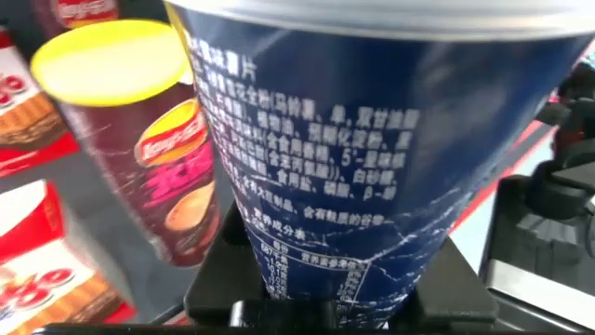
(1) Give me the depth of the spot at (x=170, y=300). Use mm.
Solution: 273 mm.
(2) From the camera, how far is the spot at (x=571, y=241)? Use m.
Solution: 0.424 m.
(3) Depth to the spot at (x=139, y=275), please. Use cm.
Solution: 28.3 cm.
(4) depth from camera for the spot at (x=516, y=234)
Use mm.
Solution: 430 mm.
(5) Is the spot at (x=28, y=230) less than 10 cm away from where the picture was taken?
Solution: No.
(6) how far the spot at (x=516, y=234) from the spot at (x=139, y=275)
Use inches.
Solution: 19.0 in.
